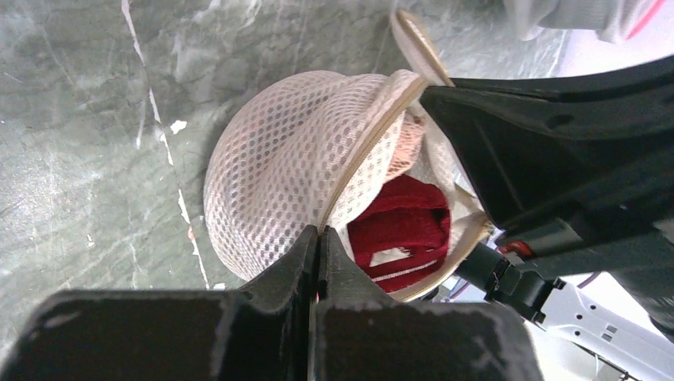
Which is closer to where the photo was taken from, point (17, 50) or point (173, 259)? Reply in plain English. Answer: Point (17, 50) sits closer.
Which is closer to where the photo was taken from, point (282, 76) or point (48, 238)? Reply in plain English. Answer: Point (48, 238) sits closer.
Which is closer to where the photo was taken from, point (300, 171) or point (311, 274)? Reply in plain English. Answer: Point (311, 274) sits closer.
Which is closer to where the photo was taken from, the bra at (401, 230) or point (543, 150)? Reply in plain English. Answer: Point (543, 150) sits closer.
